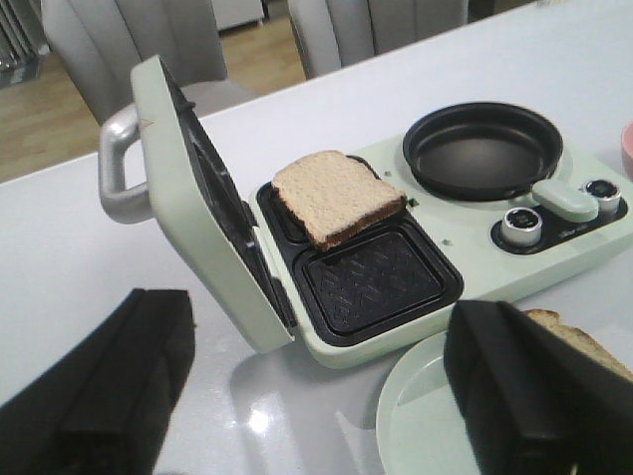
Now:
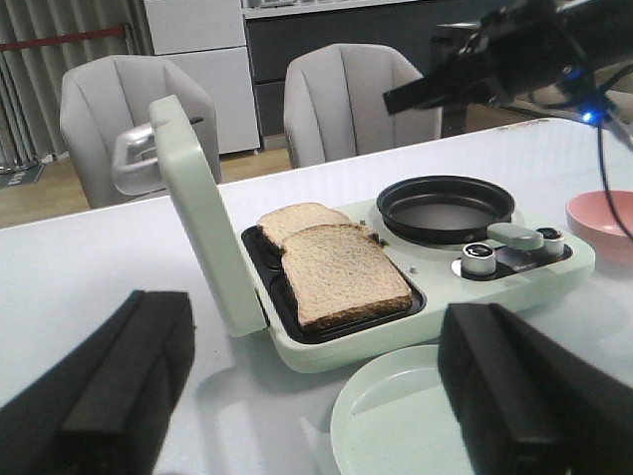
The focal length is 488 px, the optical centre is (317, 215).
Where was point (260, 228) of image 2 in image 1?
[276, 189]
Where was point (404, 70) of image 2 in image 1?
out of view
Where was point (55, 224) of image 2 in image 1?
[60, 171]
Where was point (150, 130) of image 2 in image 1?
[135, 117]
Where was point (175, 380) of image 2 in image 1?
on the gripper
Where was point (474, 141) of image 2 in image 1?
[509, 27]
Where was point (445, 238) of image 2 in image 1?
[482, 196]
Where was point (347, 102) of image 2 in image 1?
out of view
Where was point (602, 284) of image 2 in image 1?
out of view
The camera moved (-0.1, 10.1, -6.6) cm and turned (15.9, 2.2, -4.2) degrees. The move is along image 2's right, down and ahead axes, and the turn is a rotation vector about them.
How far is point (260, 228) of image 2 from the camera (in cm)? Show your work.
In image 1: (276, 189)
Lens distortion: small
With the camera's turn undone = (276, 189) rotated by (-15.9, -2.2, 4.2) degrees = (253, 323)
Parallax in y = 323 - 228 = 95 px
Pixels from centre = 323 - 215 = 108 px
Depth = (focal length * move down - pixels from centre * move ahead) / parallax = (488 * 10.1 - 108 * (-6.6)) / 95 = (4928.8 - (-712.8)) / 95 = 5641.6 / 95 = 59.4 cm
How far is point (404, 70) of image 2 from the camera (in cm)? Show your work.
In image 1: out of view, so can't triangulate
Estimated depth: about 144.8 cm
